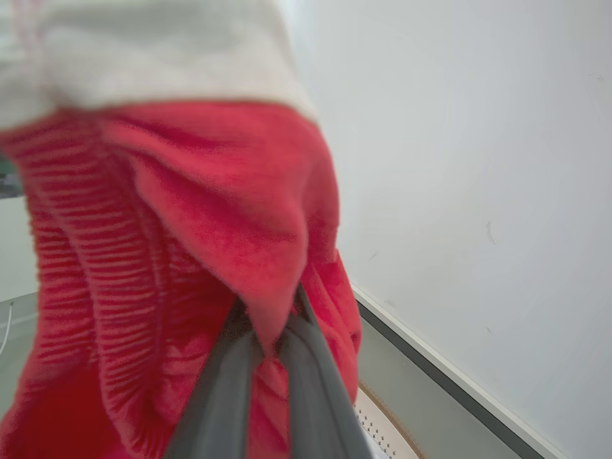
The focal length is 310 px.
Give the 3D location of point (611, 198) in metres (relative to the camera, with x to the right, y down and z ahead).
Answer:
(0.397, -0.040, 0.424)

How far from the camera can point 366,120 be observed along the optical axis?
757 mm

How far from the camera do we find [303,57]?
885 mm

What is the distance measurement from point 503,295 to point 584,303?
115mm

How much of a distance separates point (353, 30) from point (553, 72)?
43.2cm

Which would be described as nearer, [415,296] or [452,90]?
[452,90]

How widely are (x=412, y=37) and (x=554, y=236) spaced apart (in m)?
0.43

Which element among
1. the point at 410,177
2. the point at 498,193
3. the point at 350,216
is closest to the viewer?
the point at 498,193

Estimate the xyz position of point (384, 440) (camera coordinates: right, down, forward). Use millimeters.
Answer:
(130, 350, 495)

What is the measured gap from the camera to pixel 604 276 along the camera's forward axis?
443mm

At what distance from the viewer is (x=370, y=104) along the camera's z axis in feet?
2.42

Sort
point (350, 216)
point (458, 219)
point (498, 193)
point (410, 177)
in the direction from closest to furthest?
1. point (498, 193)
2. point (458, 219)
3. point (410, 177)
4. point (350, 216)

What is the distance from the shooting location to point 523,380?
0.56 metres

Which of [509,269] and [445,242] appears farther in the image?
[445,242]

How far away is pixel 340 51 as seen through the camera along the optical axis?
778mm

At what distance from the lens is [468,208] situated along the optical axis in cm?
59.3

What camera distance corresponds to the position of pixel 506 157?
52.5cm

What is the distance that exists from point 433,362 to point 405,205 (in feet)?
1.19

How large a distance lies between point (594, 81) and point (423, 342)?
563mm

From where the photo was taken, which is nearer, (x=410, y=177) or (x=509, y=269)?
(x=509, y=269)

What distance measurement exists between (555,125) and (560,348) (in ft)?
1.12

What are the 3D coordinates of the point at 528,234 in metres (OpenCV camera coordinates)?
(0.351, 0.009, 0.516)

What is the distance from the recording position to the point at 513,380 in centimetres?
57.4
